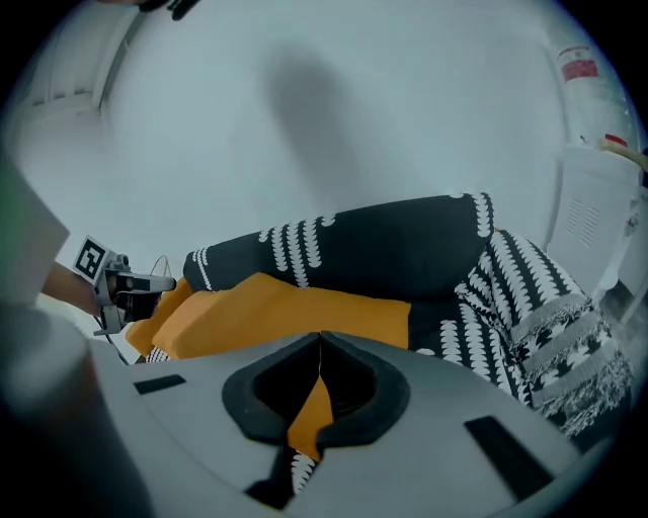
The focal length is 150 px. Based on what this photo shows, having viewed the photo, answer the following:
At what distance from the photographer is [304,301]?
380mm

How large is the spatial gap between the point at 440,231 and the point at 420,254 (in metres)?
0.089

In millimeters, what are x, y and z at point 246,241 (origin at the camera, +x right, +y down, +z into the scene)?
(-318, -60, 610)

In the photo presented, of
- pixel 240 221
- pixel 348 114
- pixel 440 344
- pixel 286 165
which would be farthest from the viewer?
pixel 240 221

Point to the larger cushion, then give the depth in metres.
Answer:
(294,309), 0.360 metres

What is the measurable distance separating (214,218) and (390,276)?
797 mm

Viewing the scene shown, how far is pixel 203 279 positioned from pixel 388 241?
1.006 metres

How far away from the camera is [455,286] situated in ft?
1.291

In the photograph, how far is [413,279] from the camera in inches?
16.68

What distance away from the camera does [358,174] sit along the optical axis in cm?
42.0

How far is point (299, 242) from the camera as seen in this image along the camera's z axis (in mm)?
512

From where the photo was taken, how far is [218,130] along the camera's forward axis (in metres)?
0.422

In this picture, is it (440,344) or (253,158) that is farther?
(253,158)

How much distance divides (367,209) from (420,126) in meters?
0.290

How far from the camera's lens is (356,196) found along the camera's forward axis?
45.5 centimetres

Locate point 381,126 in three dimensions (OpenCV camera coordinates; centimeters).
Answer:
(16.4, -35.4, 33.2)

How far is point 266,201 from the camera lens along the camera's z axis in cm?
54.1

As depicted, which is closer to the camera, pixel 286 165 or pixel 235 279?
pixel 286 165
